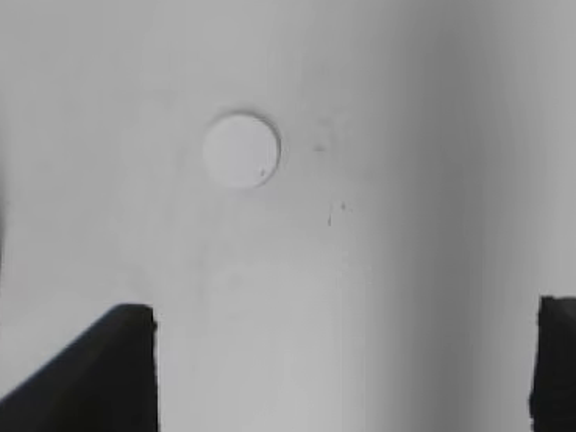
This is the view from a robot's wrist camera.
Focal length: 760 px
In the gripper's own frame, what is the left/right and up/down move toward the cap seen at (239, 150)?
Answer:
5.1 centimetres to the left; 6.6 centimetres down.
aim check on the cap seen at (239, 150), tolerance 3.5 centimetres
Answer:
No.
